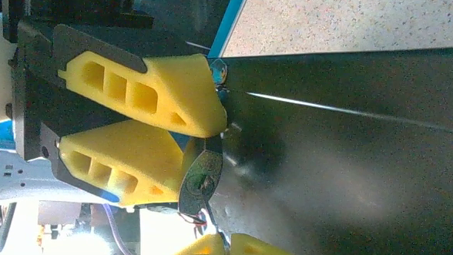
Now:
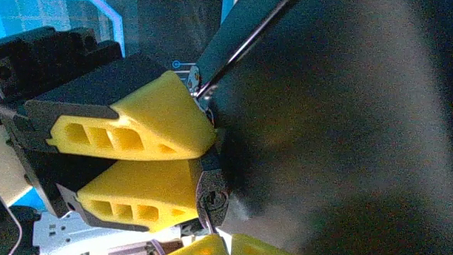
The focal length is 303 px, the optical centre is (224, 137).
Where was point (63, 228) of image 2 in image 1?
[20, 172]
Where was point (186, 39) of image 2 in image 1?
[187, 16]
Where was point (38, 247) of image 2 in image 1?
out of view
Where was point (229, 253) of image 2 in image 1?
moved
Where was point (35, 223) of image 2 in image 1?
out of view
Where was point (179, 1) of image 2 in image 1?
out of view
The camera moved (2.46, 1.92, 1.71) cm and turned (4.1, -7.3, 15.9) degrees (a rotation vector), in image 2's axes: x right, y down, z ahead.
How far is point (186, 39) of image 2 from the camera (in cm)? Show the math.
Match in image 1: (187, 16)
Lens distortion: small
Without the rotation = (187, 16) rotated by (-4.1, 7.3, -15.9) degrees = (198, 51)
Disparity in x = 198 - 186 = 12 px
Pixels from centre = 198 - 224 = -26 px
Depth = (focal length * move right - pixels from centre * move ahead) / disparity = (303 * 2.46 - (-26) * 1.71) / 12 = (745.38 - (-44.46)) / 12 = 789.84 / 12 = 65.8 cm
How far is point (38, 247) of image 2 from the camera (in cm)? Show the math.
Match in image 1: out of view, so can't triangulate
Depth by eye: about 39.2 cm
